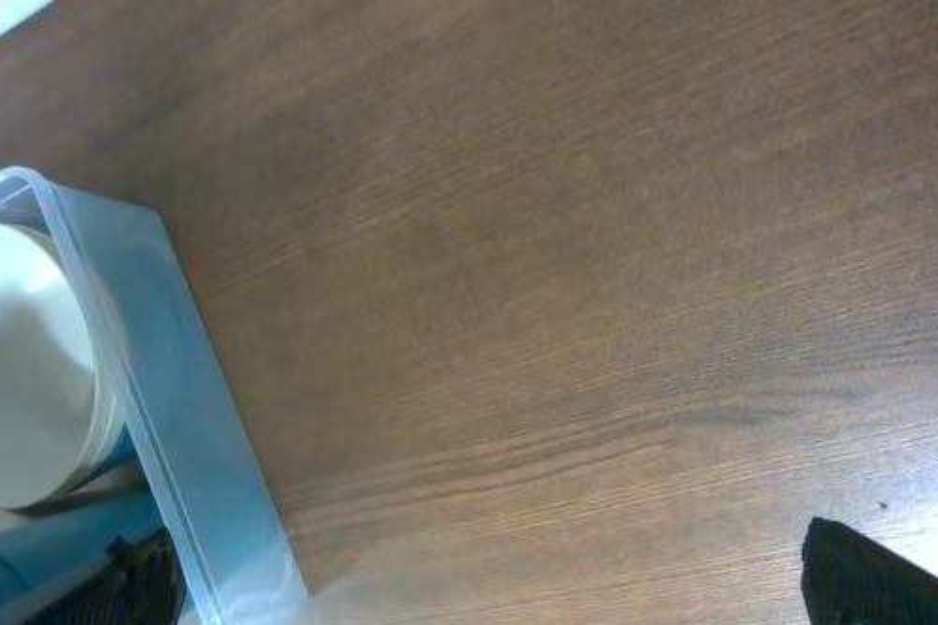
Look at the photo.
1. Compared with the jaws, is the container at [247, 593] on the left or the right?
Left, no doubt.
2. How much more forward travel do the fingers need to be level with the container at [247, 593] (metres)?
Approximately 0.188 m.
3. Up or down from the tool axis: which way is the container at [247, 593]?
Shift down.
